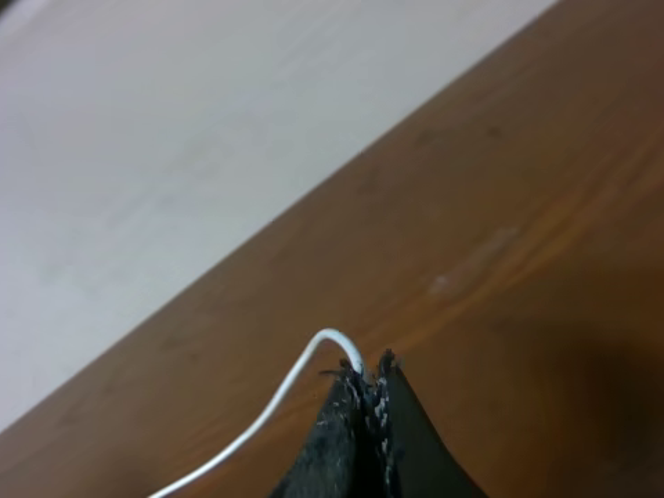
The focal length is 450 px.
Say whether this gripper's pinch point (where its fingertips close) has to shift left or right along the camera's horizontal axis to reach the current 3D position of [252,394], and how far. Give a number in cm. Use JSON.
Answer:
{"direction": "left", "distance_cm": 7.7}

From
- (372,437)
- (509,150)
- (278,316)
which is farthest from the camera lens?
(278,316)

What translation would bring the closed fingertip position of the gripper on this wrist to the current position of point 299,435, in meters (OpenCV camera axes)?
(-0.030, 0.108, 0.250)

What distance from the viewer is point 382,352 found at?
34.9 centimetres

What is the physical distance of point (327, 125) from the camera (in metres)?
0.585

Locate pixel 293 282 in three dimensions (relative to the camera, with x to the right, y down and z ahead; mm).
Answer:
(-41, 37, 499)

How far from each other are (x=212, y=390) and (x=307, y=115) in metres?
0.346

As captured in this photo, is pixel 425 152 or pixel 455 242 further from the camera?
pixel 425 152

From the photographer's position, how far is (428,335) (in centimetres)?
33.2

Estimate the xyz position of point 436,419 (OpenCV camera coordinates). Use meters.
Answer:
(0.067, 0.109, 0.282)

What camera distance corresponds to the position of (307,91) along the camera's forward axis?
0.560 m

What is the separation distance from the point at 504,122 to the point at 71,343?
681mm

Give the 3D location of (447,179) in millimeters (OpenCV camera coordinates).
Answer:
(119, -72, 456)

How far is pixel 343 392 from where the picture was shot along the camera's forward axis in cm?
8.9

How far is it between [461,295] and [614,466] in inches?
6.02

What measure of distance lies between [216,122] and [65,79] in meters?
0.167

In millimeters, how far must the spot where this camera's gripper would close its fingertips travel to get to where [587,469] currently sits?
185

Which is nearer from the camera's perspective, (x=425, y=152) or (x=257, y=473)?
(x=257, y=473)

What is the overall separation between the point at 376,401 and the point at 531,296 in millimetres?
251

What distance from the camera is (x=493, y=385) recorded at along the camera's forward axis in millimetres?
273

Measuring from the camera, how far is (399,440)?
6.8cm

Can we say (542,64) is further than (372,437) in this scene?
Yes

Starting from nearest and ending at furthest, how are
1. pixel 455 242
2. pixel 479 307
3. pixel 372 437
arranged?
pixel 372 437
pixel 479 307
pixel 455 242

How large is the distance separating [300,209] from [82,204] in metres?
0.280

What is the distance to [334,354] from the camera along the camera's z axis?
1.251ft

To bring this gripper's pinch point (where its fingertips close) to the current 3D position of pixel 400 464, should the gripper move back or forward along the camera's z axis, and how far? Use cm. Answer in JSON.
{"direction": "back", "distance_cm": 3.3}

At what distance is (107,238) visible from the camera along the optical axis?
2.032ft
